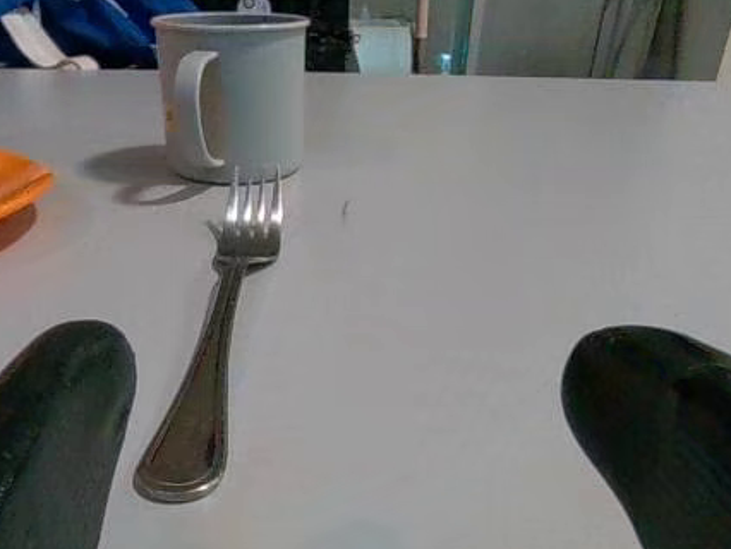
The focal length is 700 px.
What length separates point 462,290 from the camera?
263 millimetres

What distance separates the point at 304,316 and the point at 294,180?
0.153 m

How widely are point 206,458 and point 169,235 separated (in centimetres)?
15.6

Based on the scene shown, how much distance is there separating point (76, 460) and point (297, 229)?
24.1 cm

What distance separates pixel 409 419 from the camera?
0.618 feet

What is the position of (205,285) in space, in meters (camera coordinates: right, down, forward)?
(-0.060, 0.004, 0.256)

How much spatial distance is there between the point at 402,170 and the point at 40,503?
0.349 m

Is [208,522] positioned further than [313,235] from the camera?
No

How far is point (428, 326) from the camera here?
0.774 ft

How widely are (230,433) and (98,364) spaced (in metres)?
0.099

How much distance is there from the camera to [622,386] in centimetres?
9.2

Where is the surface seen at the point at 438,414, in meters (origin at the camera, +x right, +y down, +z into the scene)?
(0.020, 0.039, 0.192)

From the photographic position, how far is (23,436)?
6.4 cm

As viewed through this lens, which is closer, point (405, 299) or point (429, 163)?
point (405, 299)

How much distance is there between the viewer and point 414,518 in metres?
0.155

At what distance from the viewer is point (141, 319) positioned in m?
0.229

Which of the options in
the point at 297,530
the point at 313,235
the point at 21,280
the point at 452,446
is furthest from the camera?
the point at 313,235

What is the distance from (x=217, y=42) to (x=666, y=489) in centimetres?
30.0

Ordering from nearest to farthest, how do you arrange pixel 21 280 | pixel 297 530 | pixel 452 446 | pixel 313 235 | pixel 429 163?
pixel 297 530 < pixel 452 446 < pixel 21 280 < pixel 313 235 < pixel 429 163

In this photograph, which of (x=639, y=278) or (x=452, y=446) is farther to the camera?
(x=639, y=278)

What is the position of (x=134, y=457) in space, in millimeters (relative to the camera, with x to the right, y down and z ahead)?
(-58, 46, 167)

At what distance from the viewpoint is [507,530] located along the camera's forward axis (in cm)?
15.3

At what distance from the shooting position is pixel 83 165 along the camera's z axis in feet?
1.281
